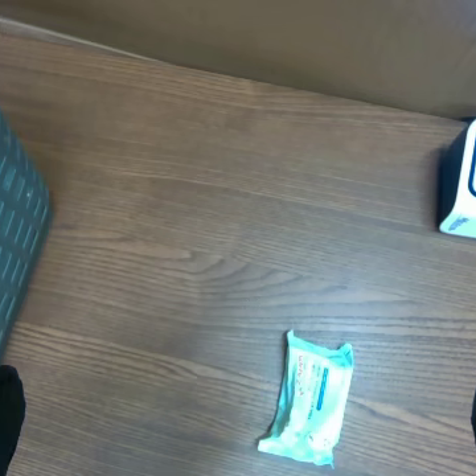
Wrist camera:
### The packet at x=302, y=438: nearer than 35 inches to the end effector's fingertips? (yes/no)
yes

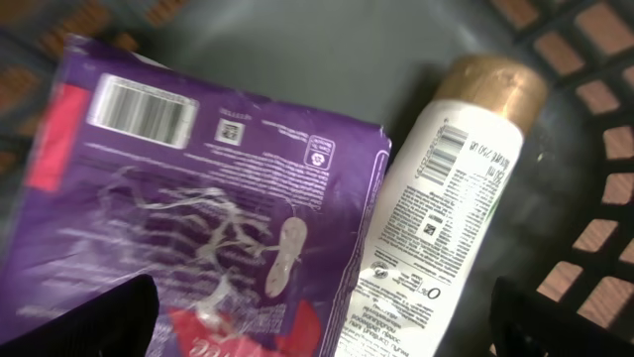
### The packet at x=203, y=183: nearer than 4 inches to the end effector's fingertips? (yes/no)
yes

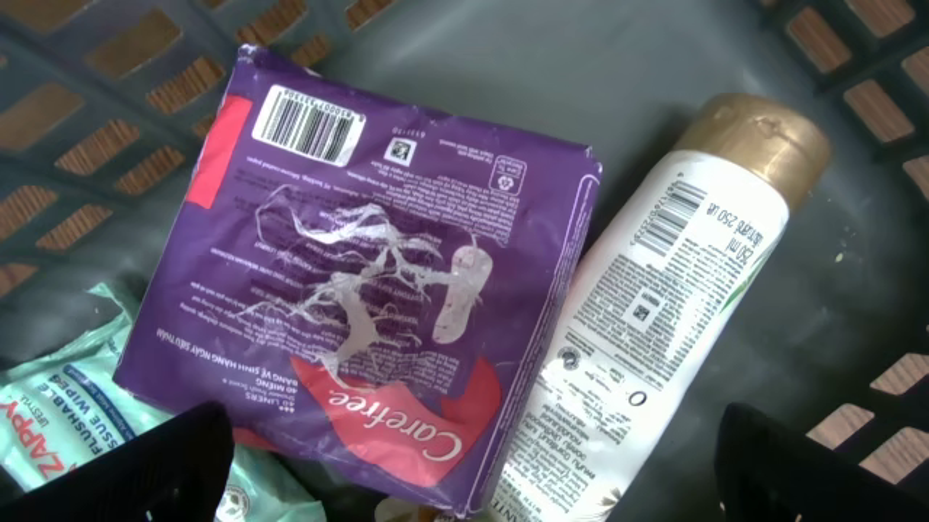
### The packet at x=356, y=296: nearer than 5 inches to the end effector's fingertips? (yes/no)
yes

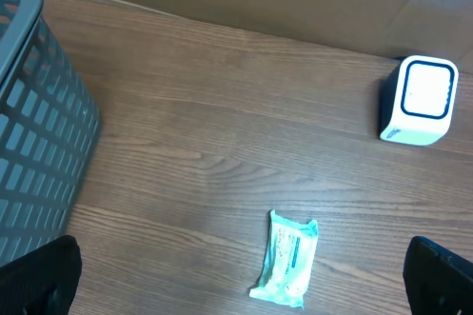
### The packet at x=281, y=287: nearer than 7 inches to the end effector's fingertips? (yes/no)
no

